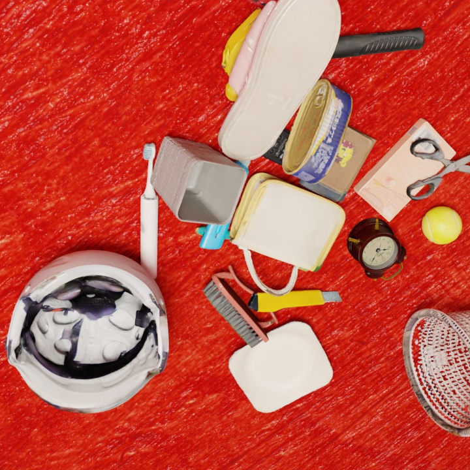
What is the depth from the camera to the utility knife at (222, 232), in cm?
92.4
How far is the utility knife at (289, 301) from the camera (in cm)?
101.9
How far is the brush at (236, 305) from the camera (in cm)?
99.8
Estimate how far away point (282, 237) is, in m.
0.915
